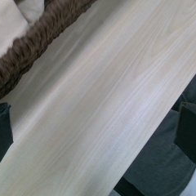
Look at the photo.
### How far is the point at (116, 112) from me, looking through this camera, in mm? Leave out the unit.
236

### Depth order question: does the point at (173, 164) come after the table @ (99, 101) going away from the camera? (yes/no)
Yes.

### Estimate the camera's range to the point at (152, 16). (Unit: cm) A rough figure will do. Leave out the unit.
25

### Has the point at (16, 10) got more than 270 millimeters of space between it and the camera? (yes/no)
No.

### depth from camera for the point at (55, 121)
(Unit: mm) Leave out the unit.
210

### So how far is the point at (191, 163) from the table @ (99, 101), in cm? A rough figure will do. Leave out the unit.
24

